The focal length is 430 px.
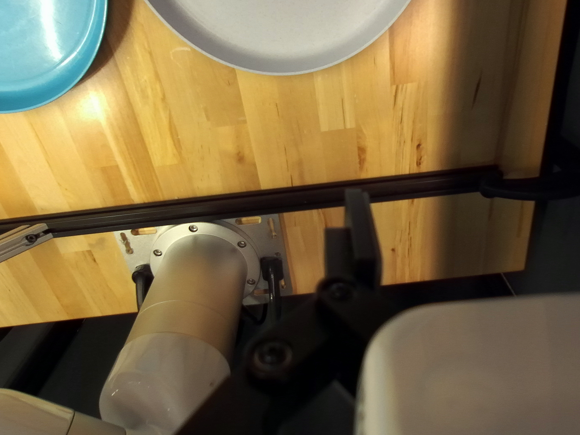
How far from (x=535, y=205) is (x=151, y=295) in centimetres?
42.0

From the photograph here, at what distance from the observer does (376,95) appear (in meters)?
0.410

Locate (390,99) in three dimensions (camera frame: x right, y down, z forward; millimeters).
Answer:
(97, -114, 412)

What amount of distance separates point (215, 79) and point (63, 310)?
368 mm

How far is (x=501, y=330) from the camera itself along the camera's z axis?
7.0 centimetres

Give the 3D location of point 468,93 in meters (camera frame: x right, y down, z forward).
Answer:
(0.171, -0.119, 0.407)

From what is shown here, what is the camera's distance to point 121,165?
46.0 cm

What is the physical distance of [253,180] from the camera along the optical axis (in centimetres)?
46.4

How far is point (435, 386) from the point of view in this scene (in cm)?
6.5

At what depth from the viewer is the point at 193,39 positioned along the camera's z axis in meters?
0.372

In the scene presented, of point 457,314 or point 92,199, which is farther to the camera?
point 92,199

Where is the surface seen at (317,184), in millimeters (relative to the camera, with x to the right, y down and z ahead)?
(30, -35, 465)

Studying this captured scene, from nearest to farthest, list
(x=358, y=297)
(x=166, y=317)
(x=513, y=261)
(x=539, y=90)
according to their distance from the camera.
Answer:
(x=358, y=297) < (x=166, y=317) < (x=539, y=90) < (x=513, y=261)

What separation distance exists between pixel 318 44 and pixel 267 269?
25.7 cm

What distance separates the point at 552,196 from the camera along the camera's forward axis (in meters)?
0.404

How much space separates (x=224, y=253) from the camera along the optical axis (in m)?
0.460

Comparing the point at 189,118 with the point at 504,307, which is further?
the point at 189,118

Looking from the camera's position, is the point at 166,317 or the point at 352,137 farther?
the point at 352,137

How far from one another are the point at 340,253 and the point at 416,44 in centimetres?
32.6

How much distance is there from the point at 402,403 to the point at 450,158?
0.418 m

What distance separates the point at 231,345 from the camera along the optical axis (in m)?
0.391

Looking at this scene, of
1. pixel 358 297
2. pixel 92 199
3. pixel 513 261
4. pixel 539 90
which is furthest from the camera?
pixel 513 261

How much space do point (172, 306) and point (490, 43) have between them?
0.368 metres
